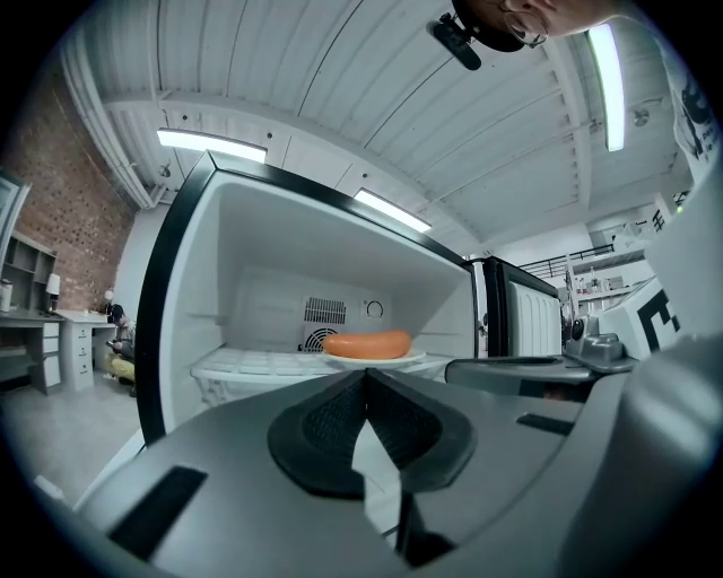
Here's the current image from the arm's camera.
Length of the straight line joining the surface at [467, 279] and the surface at [259, 359] in centimeters? No need to be exact. Tell me briefly.
Roughly 34 centimeters.
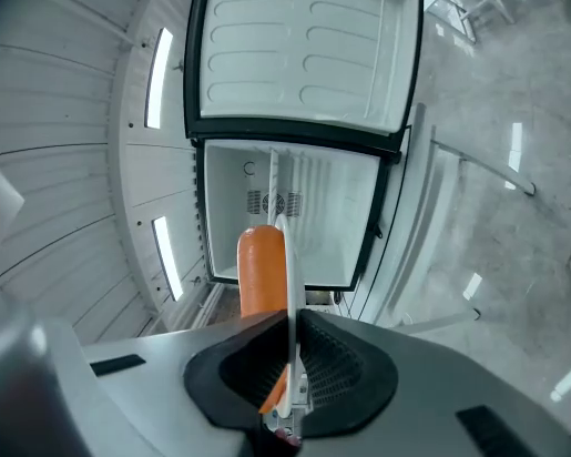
Length of the straight line joining the surface at [224, 227] and the surface at [410, 204] in centimeters? No need to be exact. Tell me briefly.
Roughly 50 centimeters.
